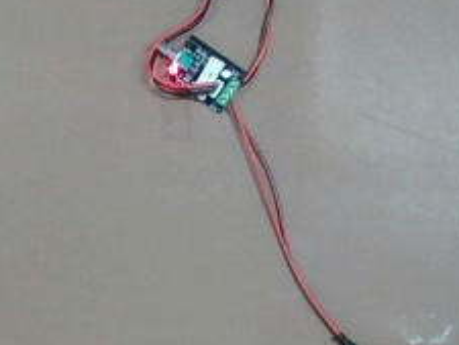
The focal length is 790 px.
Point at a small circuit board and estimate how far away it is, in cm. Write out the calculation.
Pixel: (198, 66)
Endpoints: (175, 53), (234, 94)
Size in the image = sqrt((234 - 175)**2 + (94 - 53)**2) = 72 px
Real size ~ 5.0 cm
Depth = focal length * real size / size in the image = 790 * 5.0 / 72 = 54.9 cm
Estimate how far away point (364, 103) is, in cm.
57.6
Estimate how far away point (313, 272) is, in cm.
59.1
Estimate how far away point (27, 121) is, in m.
0.573
